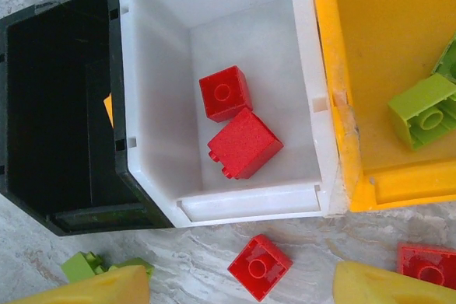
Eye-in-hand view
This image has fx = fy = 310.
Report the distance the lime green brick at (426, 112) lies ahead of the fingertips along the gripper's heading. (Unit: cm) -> About 9.7cm.
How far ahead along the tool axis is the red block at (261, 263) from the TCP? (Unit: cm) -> About 9.2cm.
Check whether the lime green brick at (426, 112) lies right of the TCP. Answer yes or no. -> Yes.
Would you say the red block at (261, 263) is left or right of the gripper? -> Right.
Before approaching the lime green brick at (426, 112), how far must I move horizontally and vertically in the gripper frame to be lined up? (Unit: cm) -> Right: 10.6cm and up: 2.5cm.
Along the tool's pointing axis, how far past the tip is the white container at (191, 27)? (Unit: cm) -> About 21.9cm.
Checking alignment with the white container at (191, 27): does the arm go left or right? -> Left.
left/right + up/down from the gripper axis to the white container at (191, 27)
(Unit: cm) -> Left: 4.1cm and up: 6.7cm.
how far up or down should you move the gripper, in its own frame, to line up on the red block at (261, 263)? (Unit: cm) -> Down: 8.2cm.
